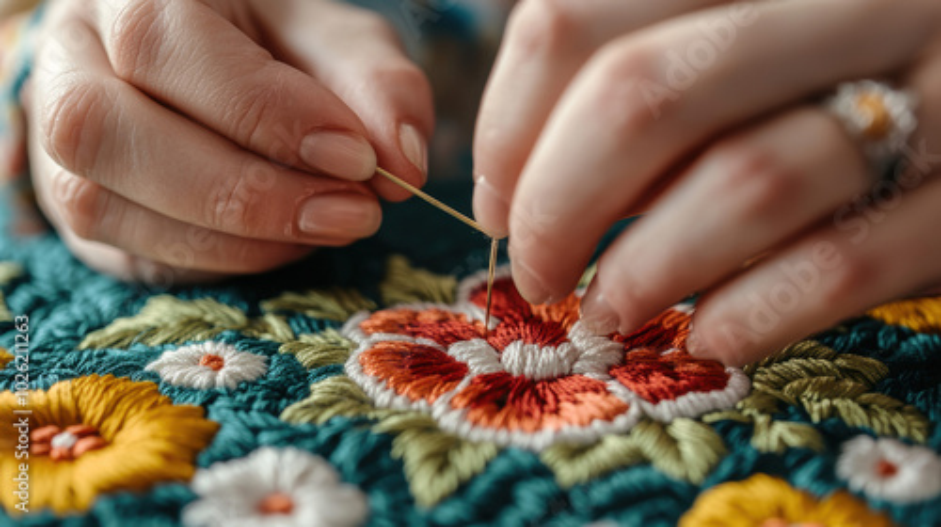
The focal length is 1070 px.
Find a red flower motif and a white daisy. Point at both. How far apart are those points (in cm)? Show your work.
Red flower motif: pixel (533, 367), depth ≈ 17.4 cm
White daisy: pixel (207, 366), depth ≈ 17.7 cm
Gap across the image ≈ 5.4 cm
Depth gap = 17.7 − 17.4 = 0.3 cm
Distance = √(gap across the image² + depth gap²) = √(5.4² + 0.3²) = 5.4 cm
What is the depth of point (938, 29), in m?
0.145
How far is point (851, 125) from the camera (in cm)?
14.4
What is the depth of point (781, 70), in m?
0.142
